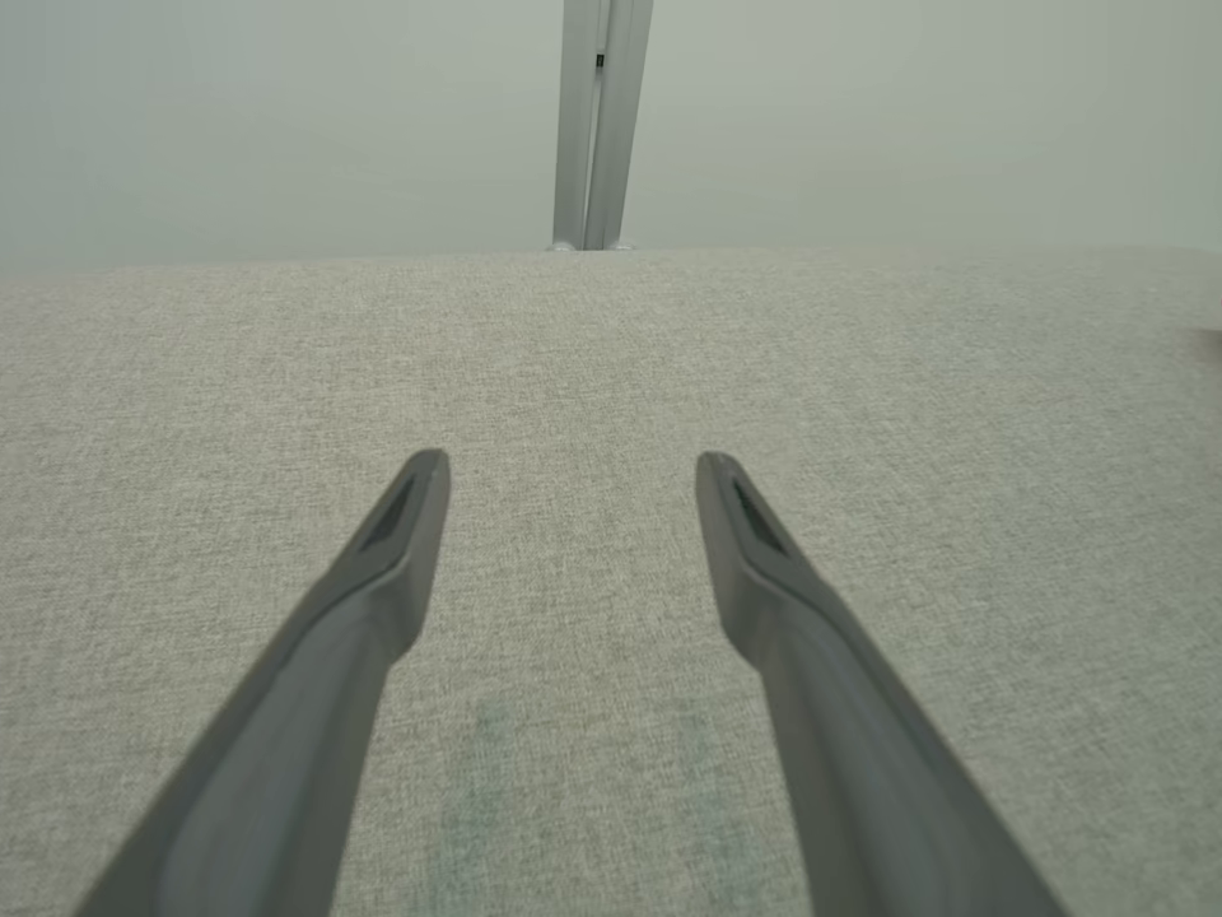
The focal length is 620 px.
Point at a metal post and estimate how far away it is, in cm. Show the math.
Pixel: (611, 121)
Edges: (557, 121), (636, 126)
Span in pixels = sqrt((636 - 557)^2 + (126 - 121)^2) = 79 px
Actual span: about 7.7 cm
Depth = focal length * actual span / span in pixels = 620 * 7.7 / 79 = 60.4 cm
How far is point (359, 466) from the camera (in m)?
0.204
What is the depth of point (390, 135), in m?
0.568
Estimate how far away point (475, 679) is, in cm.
15.3
